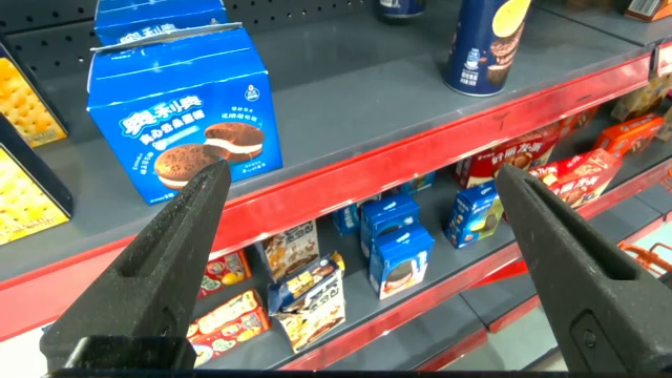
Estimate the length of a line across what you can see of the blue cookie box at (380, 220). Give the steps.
Physical span ≈ 11.8 cm
Endpoints: (360, 235), (412, 198)
Span in pixels = sqrt((412 - 360)^2 + (235 - 198)^2) = 64 px
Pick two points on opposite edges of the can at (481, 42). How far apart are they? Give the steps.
Physical span ≈ 6.0 cm
Endpoints: (454, 36), (515, 51)
Span in pixels = sqrt((515 - 454)^2 + (51 - 36)^2) = 63 px
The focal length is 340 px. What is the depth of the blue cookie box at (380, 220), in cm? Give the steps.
Depth = focal length * physical span / span in pixels = 340 * 11.8 / 64 = 62.7 cm
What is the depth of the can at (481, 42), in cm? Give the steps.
Depth = focal length * physical span / span in pixels = 340 * 6.0 / 63 = 32.4 cm
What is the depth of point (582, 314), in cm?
8.1
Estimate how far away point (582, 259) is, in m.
0.082
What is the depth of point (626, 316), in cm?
6.8
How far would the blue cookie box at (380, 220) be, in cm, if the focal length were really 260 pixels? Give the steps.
Depth = focal length * physical span / span in pixels = 260 * 11.8 / 64 = 47.9 cm
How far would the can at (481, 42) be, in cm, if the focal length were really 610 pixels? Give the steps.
Depth = focal length * physical span / span in pixels = 610 * 6.0 / 63 = 58.1 cm
